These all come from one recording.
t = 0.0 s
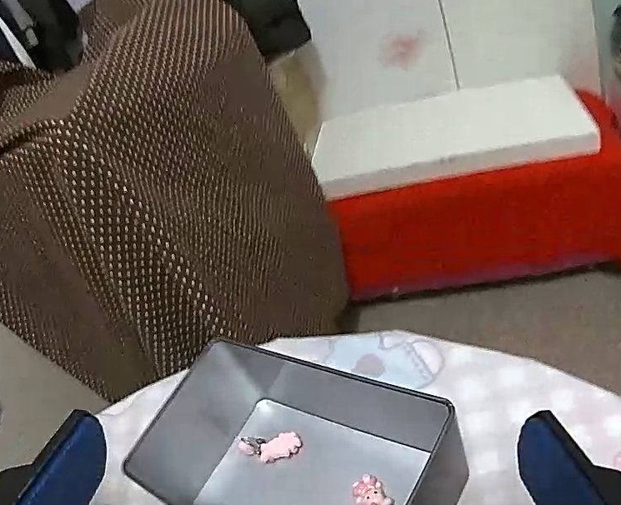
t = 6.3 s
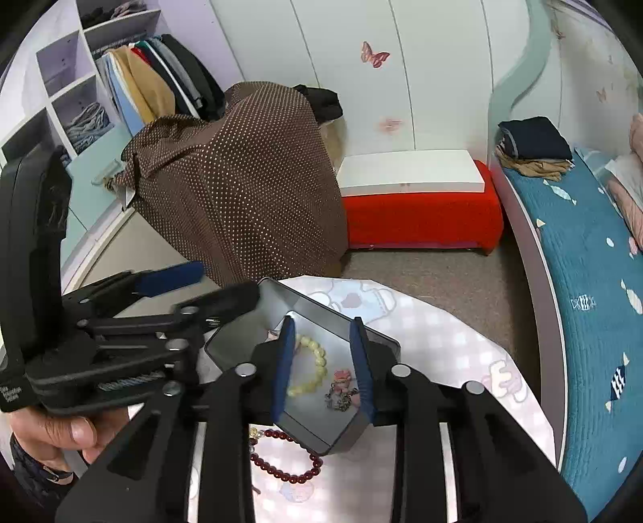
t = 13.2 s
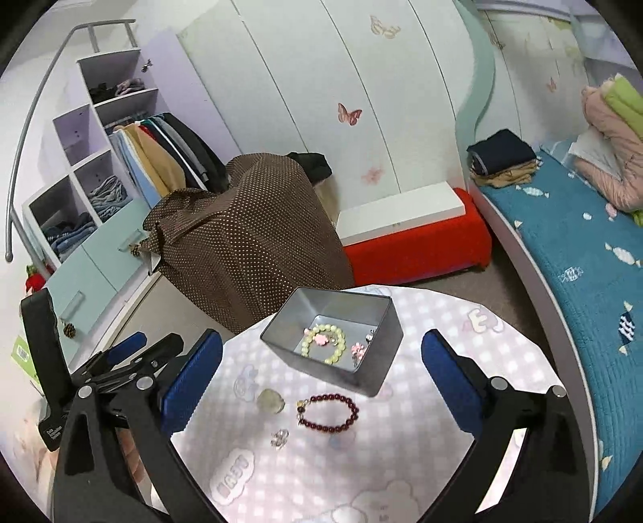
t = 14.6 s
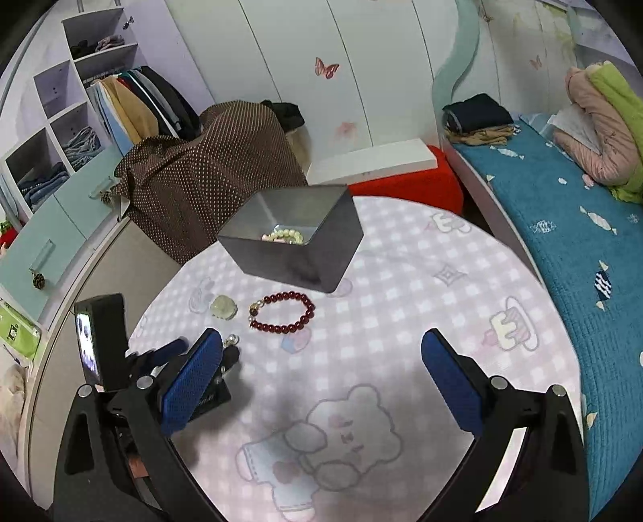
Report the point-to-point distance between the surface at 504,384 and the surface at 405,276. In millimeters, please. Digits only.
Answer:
173
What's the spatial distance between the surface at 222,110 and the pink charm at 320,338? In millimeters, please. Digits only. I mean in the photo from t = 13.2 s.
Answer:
1320
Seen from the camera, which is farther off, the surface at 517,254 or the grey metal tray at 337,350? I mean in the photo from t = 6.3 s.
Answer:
surface at 517,254
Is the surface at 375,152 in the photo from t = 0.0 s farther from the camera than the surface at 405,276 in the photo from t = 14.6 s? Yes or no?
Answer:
yes
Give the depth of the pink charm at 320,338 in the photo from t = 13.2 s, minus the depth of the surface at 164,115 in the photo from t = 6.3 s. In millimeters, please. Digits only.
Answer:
-362
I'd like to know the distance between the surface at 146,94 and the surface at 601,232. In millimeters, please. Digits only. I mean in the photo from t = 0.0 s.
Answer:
941
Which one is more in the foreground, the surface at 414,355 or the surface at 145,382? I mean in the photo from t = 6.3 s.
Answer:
surface at 145,382
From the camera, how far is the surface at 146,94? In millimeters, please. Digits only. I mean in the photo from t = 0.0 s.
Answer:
645
